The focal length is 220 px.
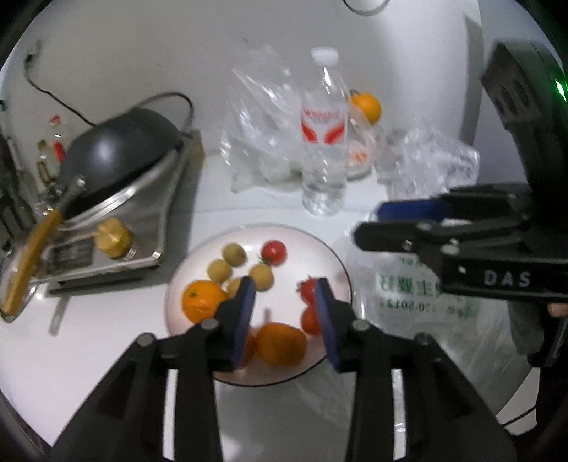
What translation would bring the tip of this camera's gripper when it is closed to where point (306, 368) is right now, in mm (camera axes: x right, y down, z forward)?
(17, 65, 2)

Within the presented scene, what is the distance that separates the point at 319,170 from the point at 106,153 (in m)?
0.329

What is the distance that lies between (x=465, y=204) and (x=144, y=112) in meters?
0.492

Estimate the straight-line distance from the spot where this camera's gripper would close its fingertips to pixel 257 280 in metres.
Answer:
0.076

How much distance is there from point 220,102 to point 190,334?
55.7cm

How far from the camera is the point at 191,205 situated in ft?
1.172

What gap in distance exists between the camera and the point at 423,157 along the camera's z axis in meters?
0.238

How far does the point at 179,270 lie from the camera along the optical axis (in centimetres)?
20.9

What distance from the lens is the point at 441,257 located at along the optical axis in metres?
0.067

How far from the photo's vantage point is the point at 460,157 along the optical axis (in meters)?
0.211

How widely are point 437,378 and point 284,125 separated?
30.0 centimetres

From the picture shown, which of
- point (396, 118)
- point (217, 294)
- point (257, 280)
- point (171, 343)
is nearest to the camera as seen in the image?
point (171, 343)

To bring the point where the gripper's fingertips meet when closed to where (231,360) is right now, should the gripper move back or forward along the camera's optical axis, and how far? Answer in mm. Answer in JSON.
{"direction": "back", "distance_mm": 66}

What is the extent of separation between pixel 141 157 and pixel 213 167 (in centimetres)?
20.9

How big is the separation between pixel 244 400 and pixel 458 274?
17.6 centimetres

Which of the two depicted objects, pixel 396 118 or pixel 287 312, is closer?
pixel 287 312

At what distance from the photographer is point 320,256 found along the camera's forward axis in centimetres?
22.3

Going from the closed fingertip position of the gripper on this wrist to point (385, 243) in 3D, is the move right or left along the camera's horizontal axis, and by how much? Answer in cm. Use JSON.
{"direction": "right", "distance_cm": 5.9}

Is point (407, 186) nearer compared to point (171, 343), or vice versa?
point (171, 343)

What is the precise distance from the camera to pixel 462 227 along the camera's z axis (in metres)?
0.072

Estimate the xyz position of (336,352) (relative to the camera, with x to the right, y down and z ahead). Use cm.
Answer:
(2.0, 4.5, 6.8)

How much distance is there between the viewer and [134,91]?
38.2 cm

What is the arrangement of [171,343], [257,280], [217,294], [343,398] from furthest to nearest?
[257,280] > [217,294] > [343,398] > [171,343]

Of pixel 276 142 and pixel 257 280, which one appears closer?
pixel 257 280

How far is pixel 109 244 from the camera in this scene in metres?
0.163

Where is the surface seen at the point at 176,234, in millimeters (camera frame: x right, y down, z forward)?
(-160, 7, 302)

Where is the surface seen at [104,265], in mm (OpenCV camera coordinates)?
(-193, 39, 175)
